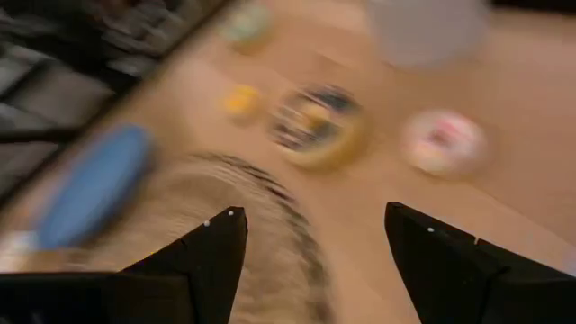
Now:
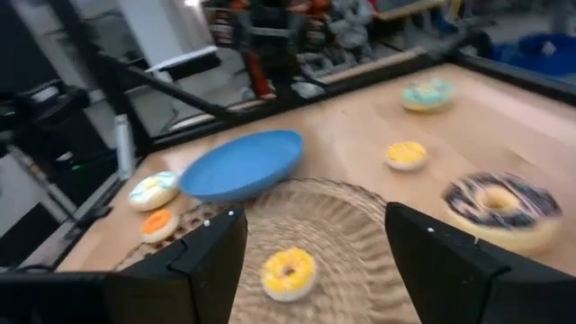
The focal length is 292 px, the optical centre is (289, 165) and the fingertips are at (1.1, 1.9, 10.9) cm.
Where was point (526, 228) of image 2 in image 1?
[335, 136]
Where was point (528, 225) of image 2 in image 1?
[336, 133]
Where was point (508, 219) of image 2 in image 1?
[322, 134]
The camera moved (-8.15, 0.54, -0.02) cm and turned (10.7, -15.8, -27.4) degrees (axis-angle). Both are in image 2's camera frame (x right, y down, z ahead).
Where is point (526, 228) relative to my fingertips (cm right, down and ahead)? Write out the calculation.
Match in image 1: (335, 136)
Lens distortion: small
Corrected for the turn = (335, 136) rotated by (-10.7, 15.8, 27.4) degrees = (417, 236)
Disparity in x = 417 - 526 = -109 px
Pixels from centre = 417 - 289 = 128 px
Depth = (focal length × move right - pixels from centre × move ahead) / disparity = (292 × (-8.15) - 128 × (-0.02)) / (-109) = (-2379.8 - (-2.56)) / (-109) = -2377.24 / (-109) = 21.8 cm
Right of the camera ≈ 17.9 cm
Down from the camera ≈ 4.8 cm
From the fingertips = (right, down, depth) - fingertips = (17.9, 4.8, 21.8) - (1.1, 1.9, 10.9) = (16.8, 2.9, 10.9) cm
If I closed now, would that point be between the fingertips? no
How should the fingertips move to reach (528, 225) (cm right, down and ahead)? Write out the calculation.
Match in image 1: (336, 133)
Lens distortion: small
Corrected for the turn = (336, 133) rotated by (-10.7, 15.8, 27.4) degrees = (419, 234)
Disparity in x = 419 - 528 = -109 px
Pixels from centre = 419 - 289 = 130 px
Depth = (focal length × move right - pixels from centre × move ahead) / disparity = (292 × (-8.15) - 130 × (-0.02)) / (-109) = (-2379.8 - (-2.6)) / (-109) = -2377.2 / (-109) = 21.8 cm
Right of the camera ≈ 18.0 cm
Down from the camera ≈ 4.6 cm
From the fingertips = (right, down, depth) - fingertips = (18.0, 4.6, 21.8) - (1.1, 1.9, 10.9) = (16.9, 2.7, 10.9) cm
If I closed now, would that point be between the fingertips? no
